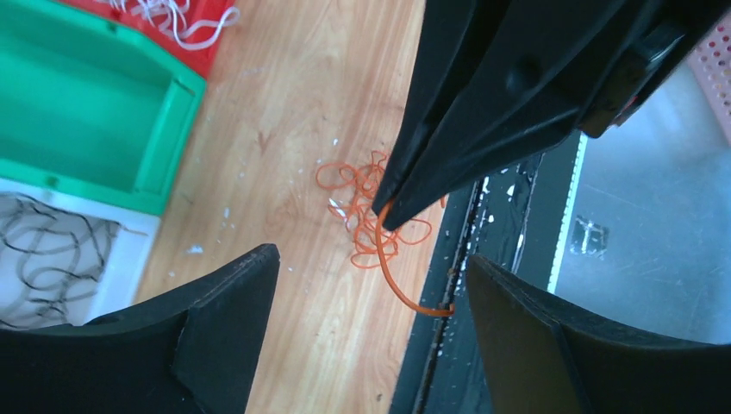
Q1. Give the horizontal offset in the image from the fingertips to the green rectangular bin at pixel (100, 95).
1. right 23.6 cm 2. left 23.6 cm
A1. 2.

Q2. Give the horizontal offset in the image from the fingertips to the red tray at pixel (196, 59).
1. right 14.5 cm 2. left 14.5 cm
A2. 2.

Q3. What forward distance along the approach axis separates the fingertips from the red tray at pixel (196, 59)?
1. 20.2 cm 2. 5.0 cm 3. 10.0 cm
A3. 1.

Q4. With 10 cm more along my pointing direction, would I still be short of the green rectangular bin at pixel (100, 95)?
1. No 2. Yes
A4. 2.

